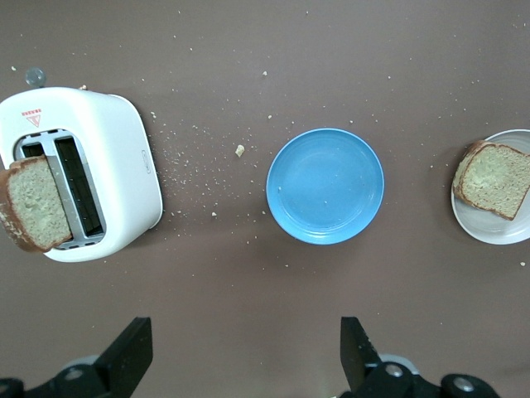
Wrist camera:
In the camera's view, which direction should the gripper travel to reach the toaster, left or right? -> left
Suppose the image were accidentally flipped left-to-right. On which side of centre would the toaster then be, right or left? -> right
